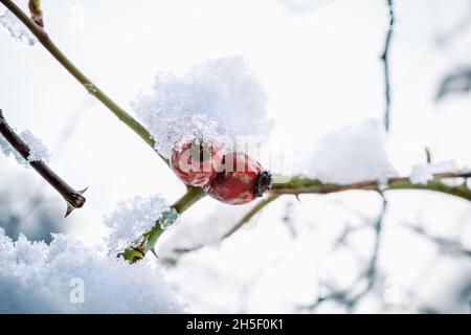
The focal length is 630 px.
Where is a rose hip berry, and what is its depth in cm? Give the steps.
Location: (239, 179)
Endpoints: (207, 187), (270, 174)
Size in pixels = sqrt((270 - 207)**2 + (187 - 174)**2) = 64 px
True size ~ 1.6 cm
Distance = focal length * true size / size in pixels = 630 * 1.6 / 64 = 15.8 cm
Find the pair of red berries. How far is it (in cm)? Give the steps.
Location: (220, 172)
Endpoints: (172, 156), (269, 187)
Size in pixels = sqrt((269 - 172)**2 + (187 - 156)**2) = 102 px
True size ~ 2.5 cm
Distance = focal length * true size / size in pixels = 630 * 2.5 / 102 = 15.4 cm
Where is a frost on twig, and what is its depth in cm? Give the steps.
Location: (133, 221)
Endpoints: (107, 244), (162, 197)
Size in pixels = sqrt((162 - 107)**2 + (244 - 197)**2) = 72 px
True size ~ 1.6 cm
Distance = focal length * true size / size in pixels = 630 * 1.6 / 72 = 14.0 cm
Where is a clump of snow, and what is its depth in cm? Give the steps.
Location: (204, 104)
Endpoints: (138, 115), (265, 94)
Size in pixels = sqrt((265 - 138)**2 + (115 - 94)**2) = 129 px
True size ~ 2.8 cm
Distance = focal length * true size / size in pixels = 630 * 2.8 / 129 = 13.7 cm
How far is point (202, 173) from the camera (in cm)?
14.6
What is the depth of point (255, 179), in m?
0.152
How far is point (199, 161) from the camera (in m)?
0.144
